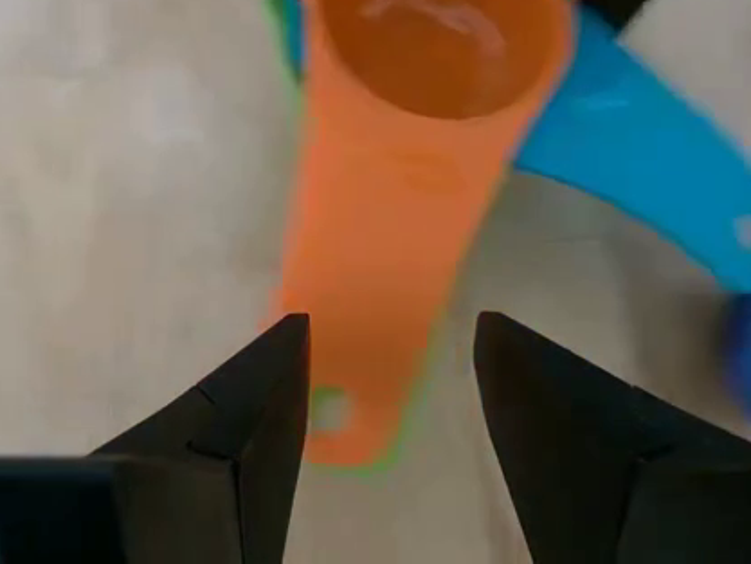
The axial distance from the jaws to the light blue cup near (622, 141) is 3.2 centimetres.
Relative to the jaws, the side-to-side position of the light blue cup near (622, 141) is 5.1 centimetres right.
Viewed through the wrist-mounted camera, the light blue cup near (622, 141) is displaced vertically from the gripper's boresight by 3.3 centimetres up.
